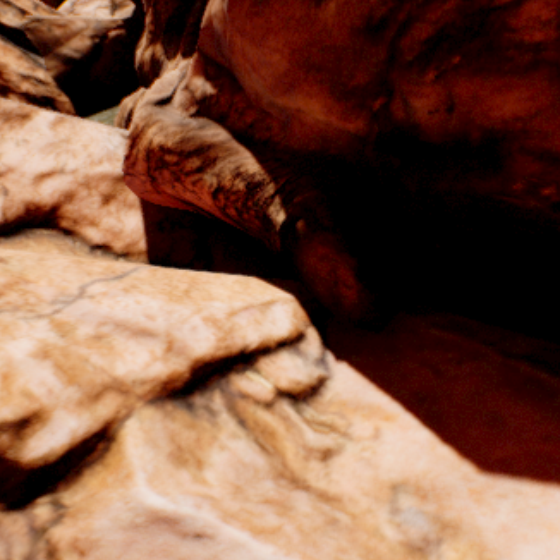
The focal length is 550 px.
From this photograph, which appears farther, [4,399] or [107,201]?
[107,201]

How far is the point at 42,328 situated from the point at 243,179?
12.2 feet

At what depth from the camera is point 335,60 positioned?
279 inches

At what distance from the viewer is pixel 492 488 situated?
5313 mm

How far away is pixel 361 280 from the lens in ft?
24.7

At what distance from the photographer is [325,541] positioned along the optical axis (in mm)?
5441

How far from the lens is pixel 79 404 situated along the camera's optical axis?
663cm

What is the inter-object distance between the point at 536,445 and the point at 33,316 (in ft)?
21.3

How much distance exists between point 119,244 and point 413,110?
6.93 meters

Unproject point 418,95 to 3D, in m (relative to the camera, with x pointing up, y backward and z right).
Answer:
(2.28, -6.50, 1.71)

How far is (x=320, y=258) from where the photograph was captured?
759 centimetres

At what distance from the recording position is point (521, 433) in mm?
5463

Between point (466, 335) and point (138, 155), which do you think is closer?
point (466, 335)

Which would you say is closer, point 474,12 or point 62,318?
point 474,12

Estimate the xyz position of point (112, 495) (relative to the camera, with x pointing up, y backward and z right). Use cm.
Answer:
(-223, -607, -174)

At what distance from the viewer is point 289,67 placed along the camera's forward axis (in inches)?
296

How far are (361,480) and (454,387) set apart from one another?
148 centimetres

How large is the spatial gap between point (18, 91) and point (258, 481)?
675 inches

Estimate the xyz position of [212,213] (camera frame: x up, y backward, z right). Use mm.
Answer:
(1341, -10862, -1314)

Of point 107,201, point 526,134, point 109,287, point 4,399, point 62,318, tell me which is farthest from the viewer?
point 107,201

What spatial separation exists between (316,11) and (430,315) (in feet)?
14.2

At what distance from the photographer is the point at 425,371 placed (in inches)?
268

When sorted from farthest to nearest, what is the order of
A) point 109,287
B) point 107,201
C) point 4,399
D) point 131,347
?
point 107,201, point 109,287, point 131,347, point 4,399
